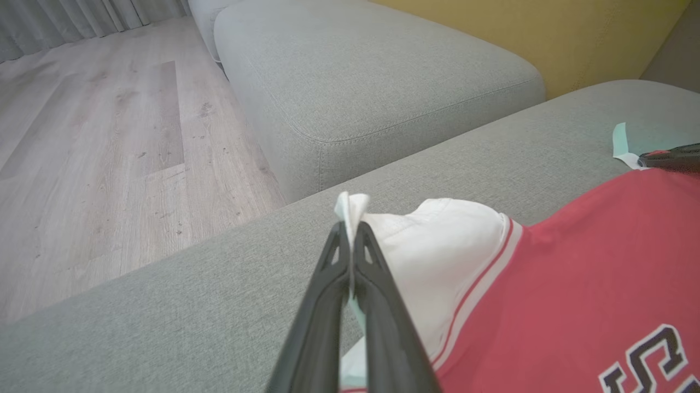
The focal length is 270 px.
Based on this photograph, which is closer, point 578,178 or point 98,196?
point 578,178

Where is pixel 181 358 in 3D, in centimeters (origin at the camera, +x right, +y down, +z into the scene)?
(-11.0, 9.9, 17.1)

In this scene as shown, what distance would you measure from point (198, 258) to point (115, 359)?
0.09 m

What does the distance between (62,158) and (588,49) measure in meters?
1.68

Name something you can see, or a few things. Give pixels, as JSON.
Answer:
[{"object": "white sleeve", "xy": [437, 256]}]

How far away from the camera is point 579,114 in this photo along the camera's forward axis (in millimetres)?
347

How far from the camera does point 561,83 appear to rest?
564mm

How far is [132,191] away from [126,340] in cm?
86.2

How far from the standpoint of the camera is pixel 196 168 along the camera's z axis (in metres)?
0.90

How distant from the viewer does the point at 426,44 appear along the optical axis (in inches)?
22.55

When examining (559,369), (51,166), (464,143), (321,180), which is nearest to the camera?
(559,369)

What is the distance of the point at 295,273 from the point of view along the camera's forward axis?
0.21 meters

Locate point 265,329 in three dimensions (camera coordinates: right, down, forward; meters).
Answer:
(-0.056, 0.082, 0.179)

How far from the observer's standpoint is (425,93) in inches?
17.85

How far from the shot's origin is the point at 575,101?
1.267ft

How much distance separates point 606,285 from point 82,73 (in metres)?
2.55

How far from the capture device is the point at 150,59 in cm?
169.2

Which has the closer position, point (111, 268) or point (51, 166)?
point (111, 268)
